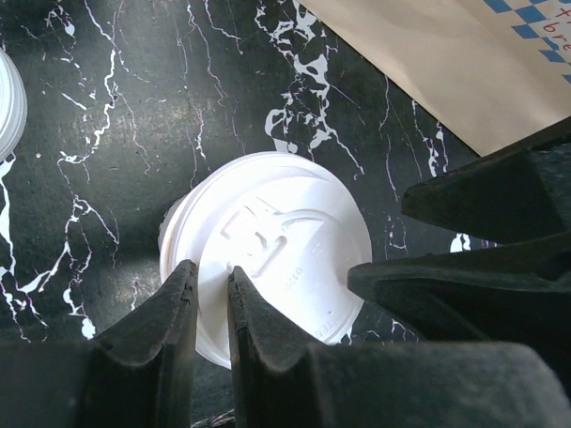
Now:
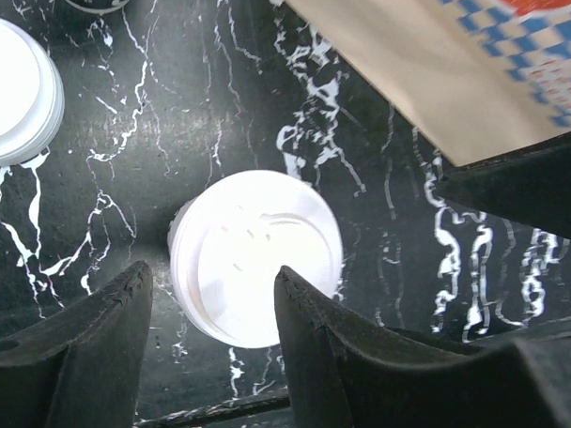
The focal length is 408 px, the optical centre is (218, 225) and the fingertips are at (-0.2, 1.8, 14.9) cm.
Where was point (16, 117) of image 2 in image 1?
out of view
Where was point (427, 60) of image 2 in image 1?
[423, 24]
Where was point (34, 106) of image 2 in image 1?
out of view
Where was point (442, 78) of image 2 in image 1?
[441, 43]
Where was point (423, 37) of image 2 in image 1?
out of view
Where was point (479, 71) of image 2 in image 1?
[482, 31]
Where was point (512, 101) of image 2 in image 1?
[521, 62]
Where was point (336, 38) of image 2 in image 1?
[322, 8]
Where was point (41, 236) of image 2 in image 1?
[15, 251]
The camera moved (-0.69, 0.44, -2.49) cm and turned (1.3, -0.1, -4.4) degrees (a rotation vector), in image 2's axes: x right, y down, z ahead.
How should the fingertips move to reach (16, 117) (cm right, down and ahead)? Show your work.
In image 1: out of view, so can't triangulate
Depth by eye: about 23.5 cm
Right of the camera: about -11.8 cm
Down from the camera: about -6.3 cm
From the fingertips = (right, down, depth) - fingertips = (-11.8, -6.3, 23.5) - (-0.2, 1.8, 14.9) = (-11.6, -8.1, 8.6) cm
Would the fingertips close on that exact spot? no
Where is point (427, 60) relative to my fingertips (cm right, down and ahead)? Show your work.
In image 1: (423, 24)
Lens distortion: small
With the camera's turn undone = (423, 24) rotated by (-1.3, 0.1, 4.4) degrees = (436, 51)
Disparity in x = 436 - 427 = 9 px, too small to triangulate
Depth by eye: about 29.5 cm
Right of the camera: about 15.4 cm
Down from the camera: about -12.1 cm
From the fingertips = (right, down, depth) - fingertips = (15.4, -12.1, 29.5) - (-0.2, 1.8, 14.9) = (15.6, -13.9, 14.6) cm
Would the fingertips close on that exact spot? no
